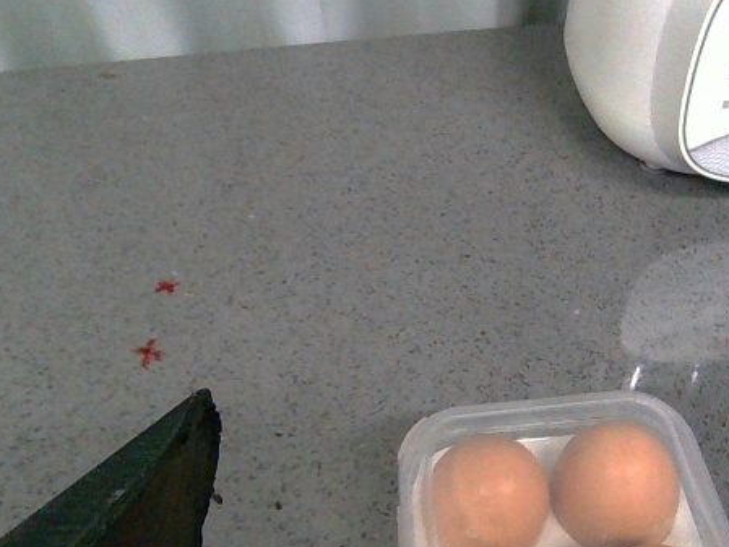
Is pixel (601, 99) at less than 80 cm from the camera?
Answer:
yep
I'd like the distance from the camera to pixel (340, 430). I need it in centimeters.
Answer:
28.9 cm
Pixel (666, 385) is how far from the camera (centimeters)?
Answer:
28.8 cm
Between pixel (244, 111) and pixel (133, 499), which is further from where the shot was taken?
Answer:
pixel (244, 111)
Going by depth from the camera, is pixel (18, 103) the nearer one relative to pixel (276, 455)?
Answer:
nope
